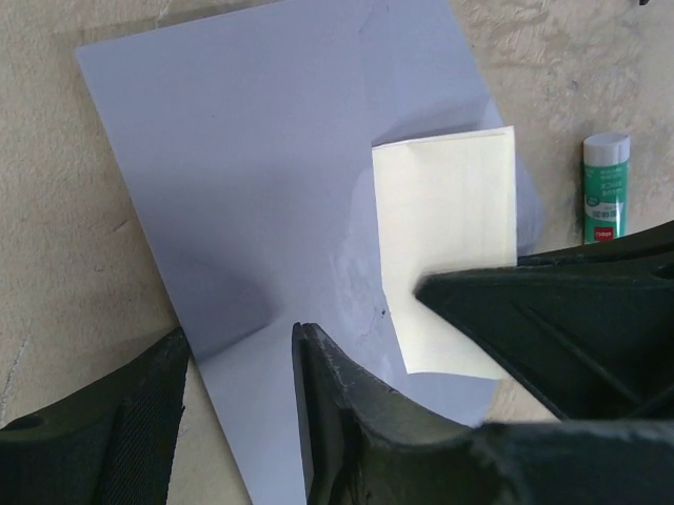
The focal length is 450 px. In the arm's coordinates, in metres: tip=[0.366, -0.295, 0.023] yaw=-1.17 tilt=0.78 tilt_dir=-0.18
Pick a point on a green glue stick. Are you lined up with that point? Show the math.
Green glue stick: at (606, 146)
Going straight down, the gripper lands at: (231, 319)
Error right in the image ~ 0.205 m
Error up in the image ~ 0.064 m
Image right, in the arm's axes = (cos(yaw), sin(yaw)) = (cos(-1.17), sin(-1.17)) = (0.390, -0.921)
Image up, in the arm's axes = (-sin(yaw), cos(yaw)) = (0.921, 0.390)
Move = error right * image right + error up * image up = 0.205 * (0.390, -0.921) + 0.064 * (0.921, 0.390) = (0.139, -0.164) m
Target = tip + move = (0.366, -0.295) + (0.139, -0.164) = (0.505, -0.459) m
Distance to move = sqrt(0.139**2 + (-0.164)**2) = 0.215 m
Lined up (within 0.02 m)? 0.215 >= 0.02, so no
